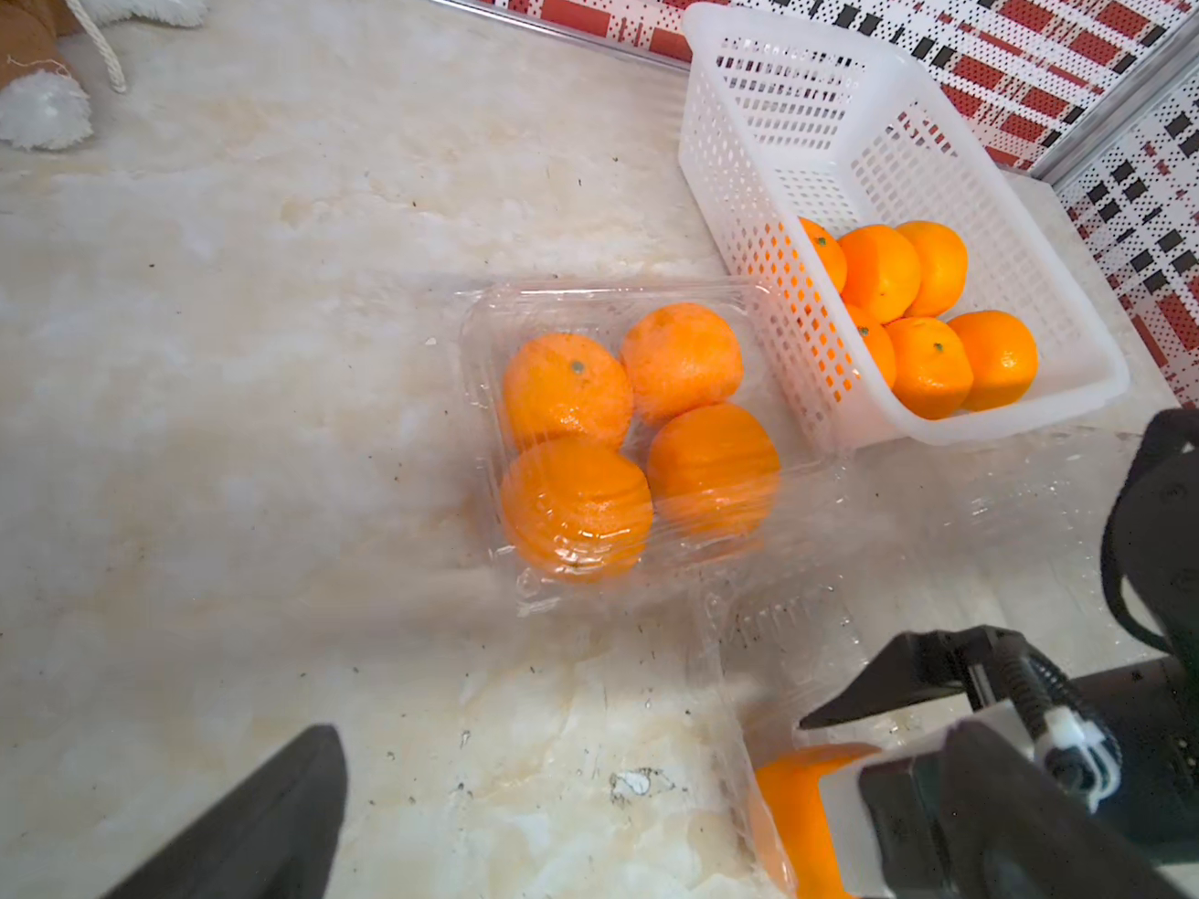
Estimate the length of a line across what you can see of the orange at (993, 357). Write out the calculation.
True span ≈ 5.1 cm
Edge pixels: (970, 362), (1037, 349)
Span in pixels = √((1037 − 970)² + (362 − 349)²) = 68 px
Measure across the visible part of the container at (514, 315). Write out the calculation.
True span ≈ 20.3 cm
Edge pixels: (636, 285), (672, 593)
Span in pixels = √((672 − 636)² + (593 − 285)²) = 310 px
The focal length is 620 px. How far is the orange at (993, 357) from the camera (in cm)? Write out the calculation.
Depth = focal length × true span ÷ span in pixels = 620 × 5.1 ÷ 68 = 46.5 cm
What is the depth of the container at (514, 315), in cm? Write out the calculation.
Depth = focal length × true span ÷ span in pixels = 620 × 20.3 ÷ 310 = 40.6 cm
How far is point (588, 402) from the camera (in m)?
0.31
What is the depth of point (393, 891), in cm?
24.2
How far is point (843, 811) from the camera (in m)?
0.20
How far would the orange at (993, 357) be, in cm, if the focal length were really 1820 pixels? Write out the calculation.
Depth = focal length × true span ÷ span in pixels = 1820 × 5.1 ÷ 68 = 136.5 cm
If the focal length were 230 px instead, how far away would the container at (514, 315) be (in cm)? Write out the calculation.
Depth = focal length × true span ÷ span in pixels = 230 × 20.3 ÷ 310 = 15.1 cm
